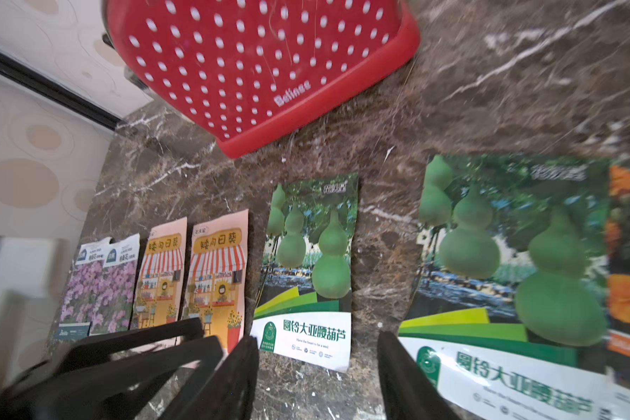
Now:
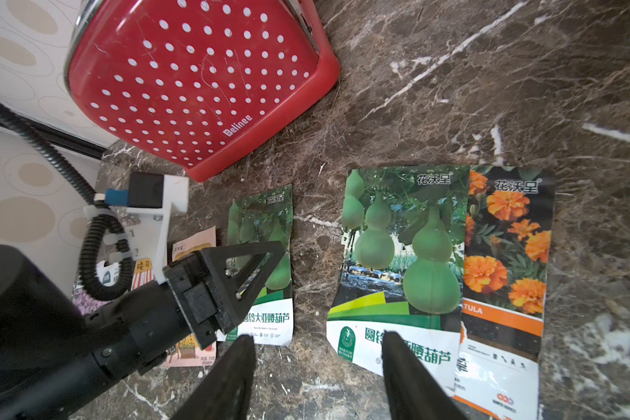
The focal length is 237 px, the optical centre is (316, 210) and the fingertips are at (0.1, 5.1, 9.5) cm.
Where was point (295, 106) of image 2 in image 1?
[364, 77]
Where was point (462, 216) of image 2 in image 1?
[602, 221]
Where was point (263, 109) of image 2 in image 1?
[326, 76]
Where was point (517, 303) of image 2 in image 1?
out of view
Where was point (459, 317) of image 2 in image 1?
[604, 354]
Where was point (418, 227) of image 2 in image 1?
[536, 230]
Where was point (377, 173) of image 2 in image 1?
[471, 161]
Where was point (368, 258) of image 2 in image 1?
[461, 264]
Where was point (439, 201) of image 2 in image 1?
[568, 201]
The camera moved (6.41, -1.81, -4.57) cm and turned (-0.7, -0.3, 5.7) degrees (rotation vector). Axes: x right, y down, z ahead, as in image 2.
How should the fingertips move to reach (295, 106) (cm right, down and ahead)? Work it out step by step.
Match in image 1: (364, 77)
Lens distortion: small
With the camera's turn undone = (364, 77) rotated by (0.7, 0.3, -5.7) degrees = (352, 69)
Disparity in x = 352 - 295 = 57 px
Pixels from centre = 352 - 316 = 36 px
Depth = (focal length * move right - pixels from centre * move ahead) / disparity = (237 * 6.41 - 36 * (-4.57)) / 57 = (1519.17 - (-164.52)) / 57 = 1683.69 / 57 = 29.5 cm
Right of the camera: about -2.7 cm
Down from the camera: about -12.0 cm
Offset = (right, down, depth) - fingertips = (-2.7, -12.0, 29.5) - (0.1, 5.1, 9.5) = (-2.8, -17.1, 20.0) cm
Would the fingertips close on that exact spot? no
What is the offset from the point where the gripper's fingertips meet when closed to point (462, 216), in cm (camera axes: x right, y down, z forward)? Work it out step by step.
Match in image 1: (602, 221)
Lens distortion: small
With the camera's turn undone = (602, 221) rotated by (0.7, 0.3, -5.7) degrees = (605, 189)
Disparity in x = 605 - 462 = 143 px
Pixels from centre = 605 - 316 = 289 px
Depth = (focal length * move right - pixels from centre * move ahead) / disparity = (237 * 6.41 - 289 * (-4.57)) / 143 = (1519.17 - (-1320.73)) / 143 = 2839.9 / 143 = 19.9 cm
Right of the camera = (x - centre x) * depth / focal length = (462 - 316) * 19.9 / 237 = 12.3 cm
Down from the camera = (y - centre y) * depth / focal length = (216 - 210) * 19.9 / 237 = 0.5 cm
Offset = (right, down, depth) - fingertips = (12.3, 0.5, 19.9) - (0.1, 5.1, 9.5) = (12.2, -4.6, 10.4) cm
Would the fingertips close on that exact spot? no
